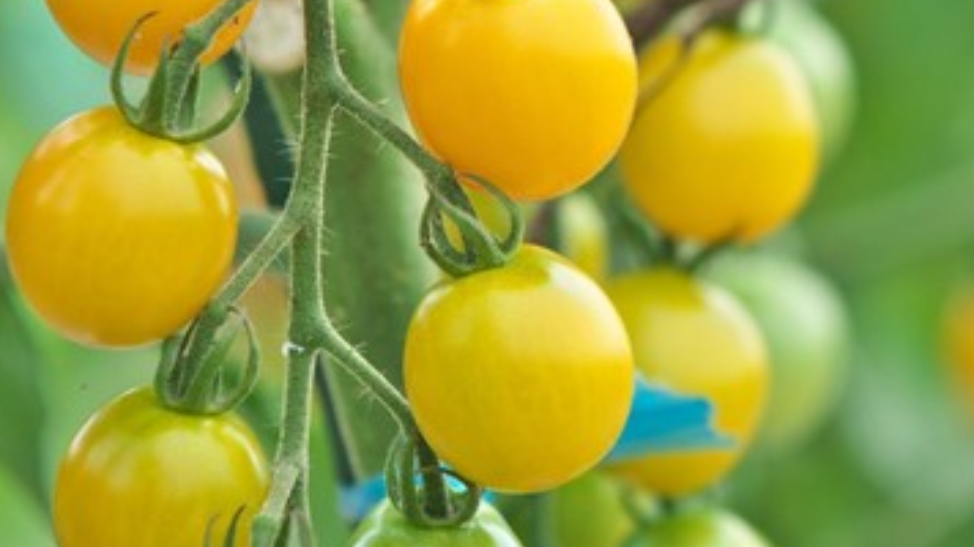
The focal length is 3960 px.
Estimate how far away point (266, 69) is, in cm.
50.2
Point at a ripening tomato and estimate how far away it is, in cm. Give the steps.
Position in the image: (119, 231)
Edge pixels: (36, 149), (198, 310)
Span in the image = sqrt((198 - 36)^2 + (310 - 149)^2) = 228 px
Actual span: about 2.8 cm
Distance = focal length * actual span / span in the image = 3960 * 2.8 / 228 = 48.6 cm
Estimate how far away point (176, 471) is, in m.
0.483
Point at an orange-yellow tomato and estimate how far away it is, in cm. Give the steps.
Position in the image: (521, 373)
Edge pixels: (512, 258), (529, 493)
Span in the image = sqrt((529 - 512)^2 + (493 - 258)^2) = 236 px
Actual span: about 2.9 cm
Distance = focal length * actual span / span in the image = 3960 * 2.9 / 236 = 48.7 cm
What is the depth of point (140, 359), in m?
0.498
